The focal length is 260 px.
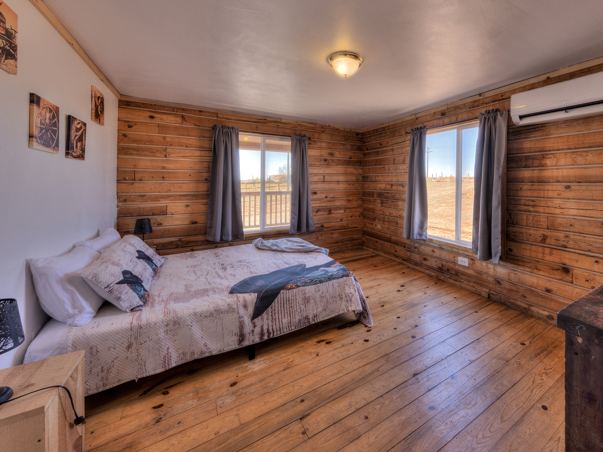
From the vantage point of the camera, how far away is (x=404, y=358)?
2027 mm

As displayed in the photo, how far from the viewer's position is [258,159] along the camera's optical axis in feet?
14.3

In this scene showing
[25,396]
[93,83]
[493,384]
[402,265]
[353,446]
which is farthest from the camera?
[402,265]

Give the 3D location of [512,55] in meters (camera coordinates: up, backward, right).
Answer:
(1.44, -2.10, 1.79)

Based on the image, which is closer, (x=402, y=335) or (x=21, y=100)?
(x=21, y=100)

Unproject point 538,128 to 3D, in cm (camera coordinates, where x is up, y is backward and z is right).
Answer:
(99, -250, 240)

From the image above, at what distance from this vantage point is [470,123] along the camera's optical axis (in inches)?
125

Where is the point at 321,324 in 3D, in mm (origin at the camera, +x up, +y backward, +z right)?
(-997, -2609, 212)

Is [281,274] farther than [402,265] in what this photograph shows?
No

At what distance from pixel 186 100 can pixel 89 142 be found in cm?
141

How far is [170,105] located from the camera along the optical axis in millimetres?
3636

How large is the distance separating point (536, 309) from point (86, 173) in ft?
15.1

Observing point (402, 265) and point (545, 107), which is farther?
point (402, 265)

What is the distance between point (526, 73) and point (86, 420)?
4.42 m

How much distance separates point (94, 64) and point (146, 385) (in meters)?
2.83

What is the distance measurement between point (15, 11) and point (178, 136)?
225cm

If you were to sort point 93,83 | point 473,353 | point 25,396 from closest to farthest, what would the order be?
1. point 25,396
2. point 473,353
3. point 93,83

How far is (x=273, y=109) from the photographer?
3840mm

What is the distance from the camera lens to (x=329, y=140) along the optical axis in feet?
15.9

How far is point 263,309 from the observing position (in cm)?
210

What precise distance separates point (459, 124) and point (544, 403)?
3061 mm

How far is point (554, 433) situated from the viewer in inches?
53.4

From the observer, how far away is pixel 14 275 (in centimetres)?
149
